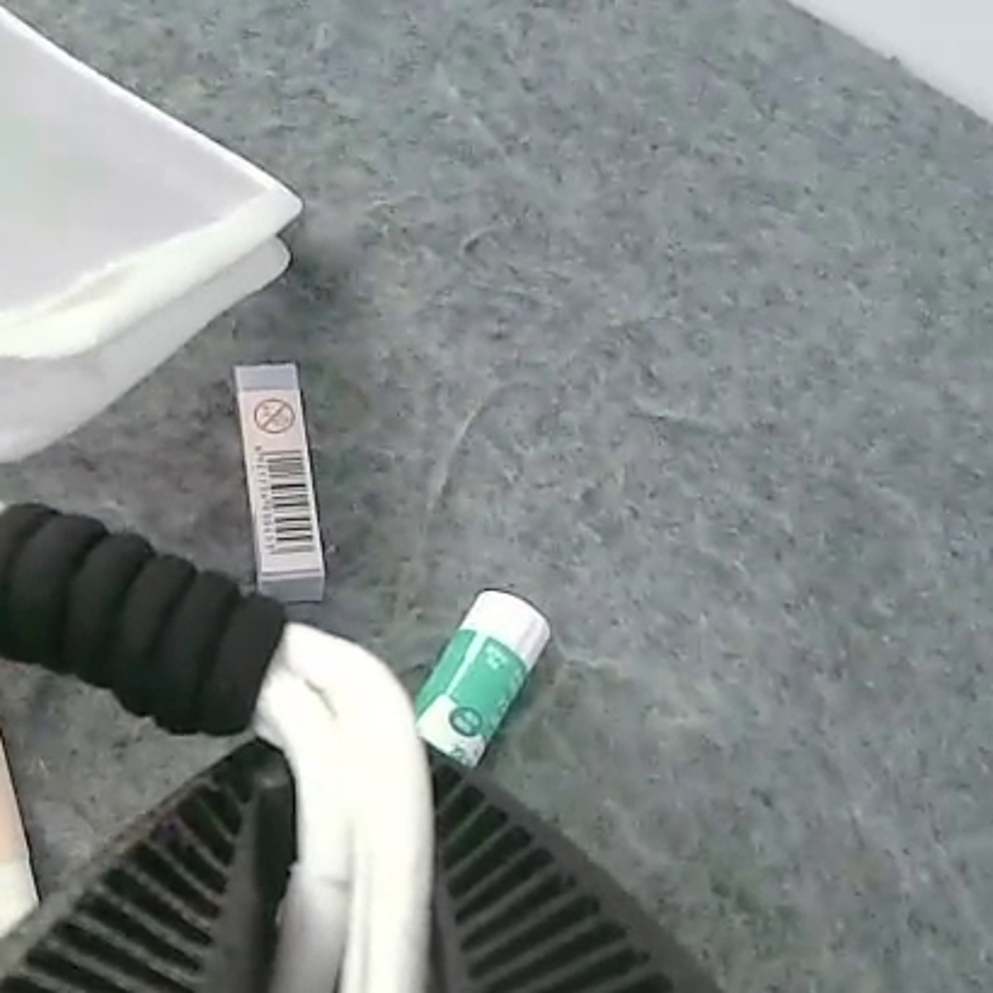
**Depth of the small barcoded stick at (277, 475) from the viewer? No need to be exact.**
11in

